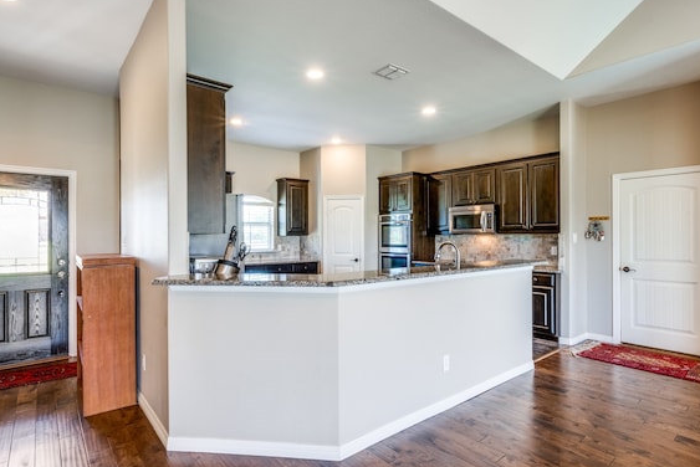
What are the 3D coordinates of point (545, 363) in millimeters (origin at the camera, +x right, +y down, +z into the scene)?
(2028, 1357, 4093)

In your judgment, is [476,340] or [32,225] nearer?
[476,340]

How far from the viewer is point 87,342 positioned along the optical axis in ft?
9.19

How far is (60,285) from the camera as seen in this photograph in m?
4.08

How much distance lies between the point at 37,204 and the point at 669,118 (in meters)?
6.96

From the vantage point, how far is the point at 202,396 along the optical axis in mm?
2339

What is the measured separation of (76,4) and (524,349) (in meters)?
4.70

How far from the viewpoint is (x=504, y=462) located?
2.29 meters

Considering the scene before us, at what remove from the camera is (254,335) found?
91.1 inches

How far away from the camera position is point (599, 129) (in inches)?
196

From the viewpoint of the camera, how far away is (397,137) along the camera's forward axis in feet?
20.9

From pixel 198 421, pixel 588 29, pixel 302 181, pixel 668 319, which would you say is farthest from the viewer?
pixel 302 181

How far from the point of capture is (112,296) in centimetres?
291

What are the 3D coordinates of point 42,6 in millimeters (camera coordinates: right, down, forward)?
(-2219, -1636, 2723)

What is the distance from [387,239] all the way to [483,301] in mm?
3470

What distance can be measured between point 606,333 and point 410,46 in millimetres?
4191

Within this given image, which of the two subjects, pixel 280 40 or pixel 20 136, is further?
pixel 20 136

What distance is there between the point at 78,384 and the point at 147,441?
1.43 meters

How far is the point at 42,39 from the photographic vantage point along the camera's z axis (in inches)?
123

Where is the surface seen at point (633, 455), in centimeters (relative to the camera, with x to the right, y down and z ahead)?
(171, 134, 238)

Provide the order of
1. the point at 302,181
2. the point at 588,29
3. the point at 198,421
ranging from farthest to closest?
the point at 302,181, the point at 588,29, the point at 198,421

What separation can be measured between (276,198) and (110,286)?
424cm

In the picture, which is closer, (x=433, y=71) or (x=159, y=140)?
(x=159, y=140)
